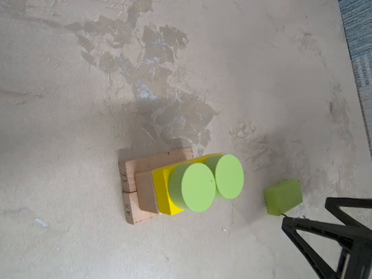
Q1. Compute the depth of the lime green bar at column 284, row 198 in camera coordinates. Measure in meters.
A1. Roughly 0.328 meters.

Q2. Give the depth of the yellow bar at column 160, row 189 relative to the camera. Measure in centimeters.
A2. Roughly 16.5 centimeters.

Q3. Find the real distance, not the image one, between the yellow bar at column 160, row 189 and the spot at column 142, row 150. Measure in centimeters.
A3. Roughly 6.3 centimeters.

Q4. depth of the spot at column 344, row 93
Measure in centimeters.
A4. Roughly 53.4 centimeters.

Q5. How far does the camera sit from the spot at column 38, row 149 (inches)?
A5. Roughly 6.4 inches.

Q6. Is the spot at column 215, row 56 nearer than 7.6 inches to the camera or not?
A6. No.

